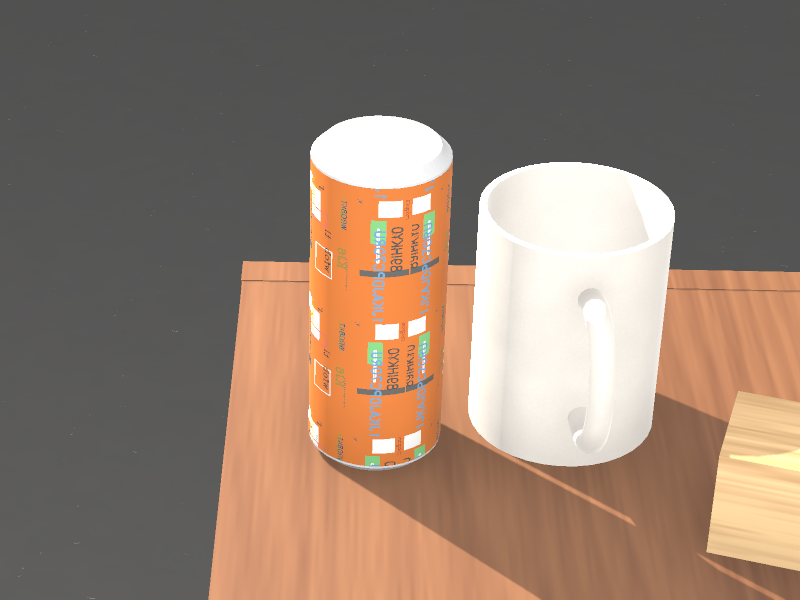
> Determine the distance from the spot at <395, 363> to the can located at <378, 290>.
Close to 3.4 centimetres.
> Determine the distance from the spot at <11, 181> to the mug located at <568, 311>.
Close to 304.2 centimetres.
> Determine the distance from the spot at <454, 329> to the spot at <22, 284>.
Close to 260.0 centimetres.
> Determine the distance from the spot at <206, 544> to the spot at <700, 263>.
Close to 111.0 centimetres.
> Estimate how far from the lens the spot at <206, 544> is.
Roughly 287.0 centimetres from the viewpoint.
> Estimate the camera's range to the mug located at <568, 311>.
Approximately 79.5 centimetres.
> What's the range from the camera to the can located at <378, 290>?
Approximately 77.9 centimetres.
